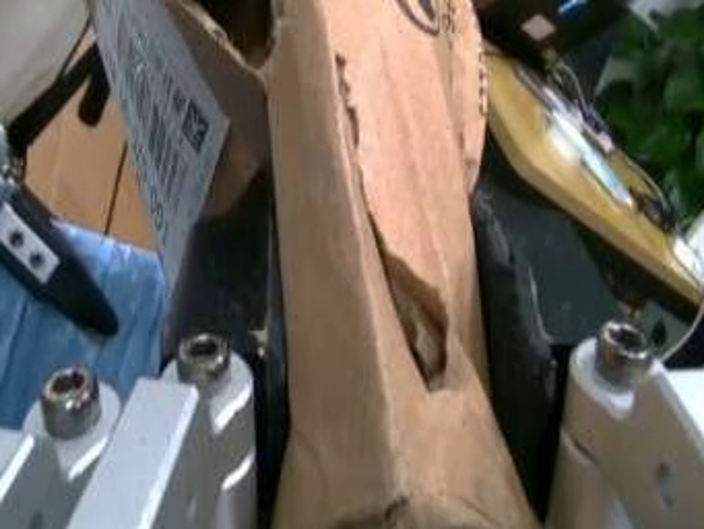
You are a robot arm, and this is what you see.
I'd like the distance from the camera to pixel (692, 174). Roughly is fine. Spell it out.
eight feet
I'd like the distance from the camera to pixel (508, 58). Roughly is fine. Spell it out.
six feet
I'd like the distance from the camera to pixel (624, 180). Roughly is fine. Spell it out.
six feet
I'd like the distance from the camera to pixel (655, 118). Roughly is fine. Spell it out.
eight feet
